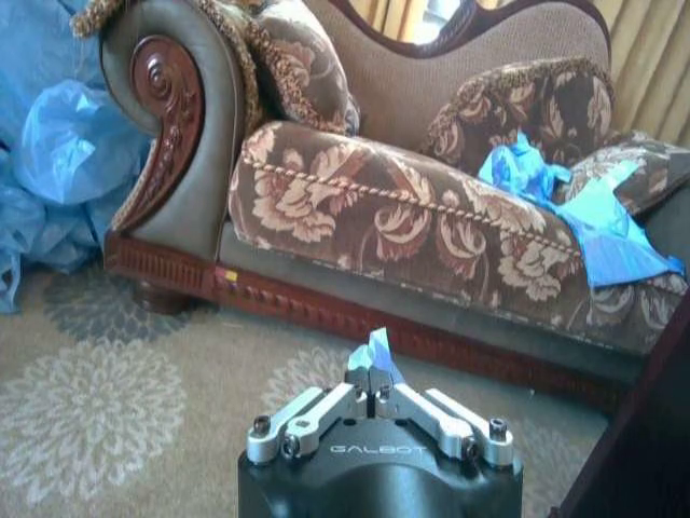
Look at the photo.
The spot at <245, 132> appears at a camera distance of 84.9 centimetres.
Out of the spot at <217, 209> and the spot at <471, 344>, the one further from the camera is the spot at <471, 344>.
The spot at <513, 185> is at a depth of 120.4 centimetres.
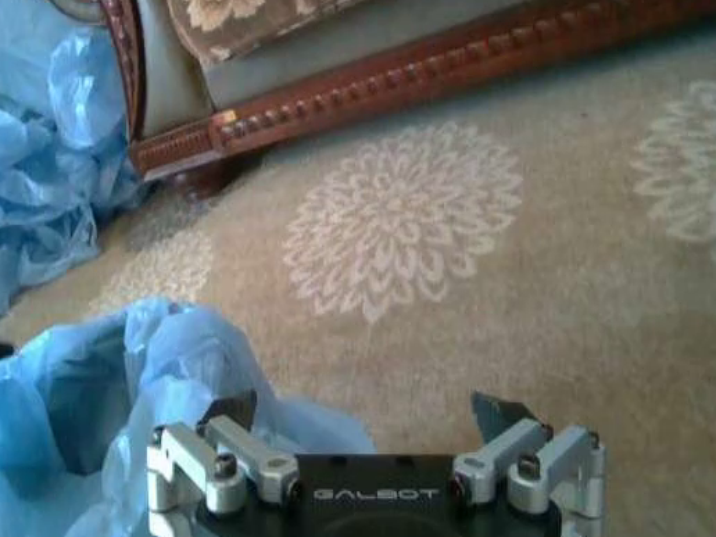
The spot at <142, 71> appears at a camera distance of 98.5 centimetres.
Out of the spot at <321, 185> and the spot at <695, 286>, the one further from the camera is the spot at <321, 185>.
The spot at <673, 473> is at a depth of 43.1 centimetres.
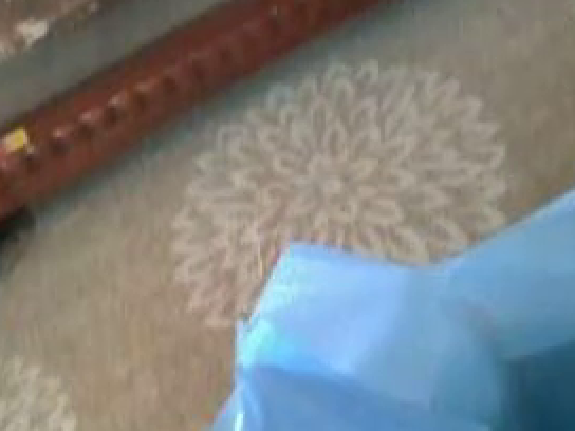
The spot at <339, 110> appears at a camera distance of 102.1 centimetres.
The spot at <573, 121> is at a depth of 88.8 centimetres.
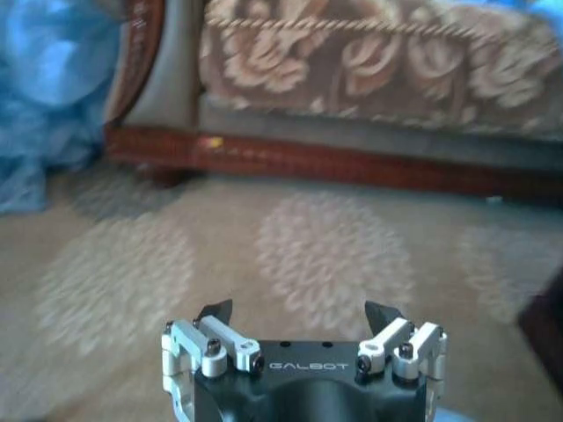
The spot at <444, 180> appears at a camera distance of 92.3 centimetres.
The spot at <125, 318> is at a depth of 60.9 centimetres.
